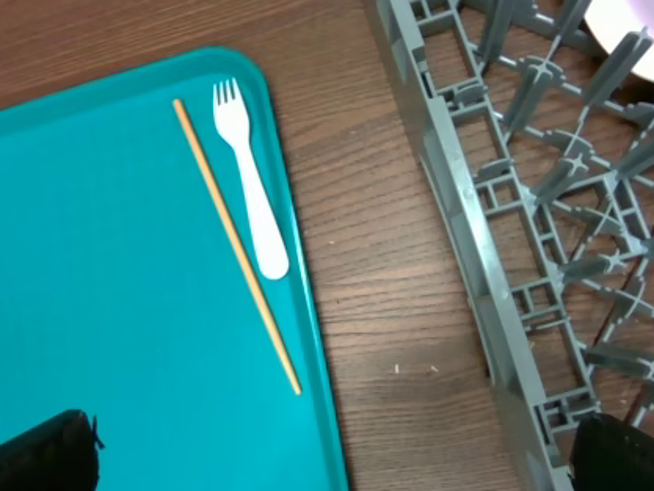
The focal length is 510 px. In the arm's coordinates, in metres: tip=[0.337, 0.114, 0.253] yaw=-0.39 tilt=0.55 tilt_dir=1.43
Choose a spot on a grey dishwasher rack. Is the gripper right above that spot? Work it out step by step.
Grey dishwasher rack: at (496, 289)
Going straight down, the gripper lands at: (393, 344)
Gap right in the picture: about 0.054 m
Gap up in the picture: about 0.033 m
Picture right, in the arm's axes = (cos(yaw), sin(yaw)) = (cos(-0.39), sin(-0.39)) = (0.925, -0.380)
Picture up, in the arm's axes = (-sin(yaw), cos(yaw)) = (0.380, 0.925)
Move = gap right * picture right + gap up * picture up = 0.054 * (0.925, -0.380) + 0.033 * (0.380, 0.925) = (0.062, 0.010) m
New position = tip + move = (0.337, 0.114) + (0.062, 0.010) = (0.399, 0.124) m
Distance to move = sqrt(0.062^2 + 0.010^2) = 0.063 m
Lined up (within 0.02 m)? 0.063 >= 0.02, so no
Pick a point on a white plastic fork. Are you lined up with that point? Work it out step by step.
White plastic fork: at (248, 179)
Going straight down, the gripper lands at: (393, 344)
Gap right in the picture: about -0.105 m
Gap up in the picture: about 0.118 m
Picture right, in the arm's axes = (cos(yaw), sin(yaw)) = (cos(-0.39), sin(-0.39)) = (0.925, -0.380)
Picture up, in the arm's axes = (-sin(yaw), cos(yaw)) = (0.380, 0.925)
Move = gap right * picture right + gap up * picture up = -0.105 * (0.925, -0.380) + 0.118 * (0.380, 0.925) = (-0.052, 0.149) m
New position = tip + move = (0.337, 0.114) + (-0.052, 0.149) = (0.285, 0.263) m
Distance to move = sqrt((-0.052)^2 + 0.149^2) = 0.158 m
Lined up (within 0.02 m)? 0.158 >= 0.02, so no
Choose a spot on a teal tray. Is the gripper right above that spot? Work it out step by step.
Teal tray: at (74, 319)
Going straight down, the gripper lands at: (393, 344)
Gap right in the picture: about -0.246 m
Gap up in the picture: about 0.015 m
Picture right, in the arm's axes = (cos(yaw), sin(yaw)) = (cos(-0.39), sin(-0.39)) = (0.925, -0.380)
Picture up, in the arm's axes = (-sin(yaw), cos(yaw)) = (0.380, 0.925)
Move = gap right * picture right + gap up * picture up = -0.246 * (0.925, -0.380) + 0.015 * (0.380, 0.925) = (-0.222, 0.107) m
New position = tip + move = (0.337, 0.114) + (-0.222, 0.107) = (0.115, 0.221) m
Distance to move = sqrt((-0.222)^2 + 0.107^2) = 0.246 m
Lined up (within 0.02 m)? 0.246 >= 0.02, so no
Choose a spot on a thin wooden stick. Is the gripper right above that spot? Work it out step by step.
Thin wooden stick: at (237, 247)
Going straight down, the gripper lands at: (393, 344)
Gap right in the picture: about -0.112 m
Gap up in the picture: about 0.068 m
Picture right, in the arm's axes = (cos(yaw), sin(yaw)) = (cos(-0.39), sin(-0.39)) = (0.925, -0.380)
Picture up, in the arm's axes = (-sin(yaw), cos(yaw)) = (0.380, 0.925)
Move = gap right * picture right + gap up * picture up = -0.112 * (0.925, -0.380) + 0.068 * (0.380, 0.925) = (-0.078, 0.105) m
New position = tip + move = (0.337, 0.114) + (-0.078, 0.105) = (0.259, 0.219) m
Distance to move = sqrt((-0.078)^2 + 0.105^2) = 0.131 m
Lined up (within 0.02 m)? 0.131 >= 0.02, so no
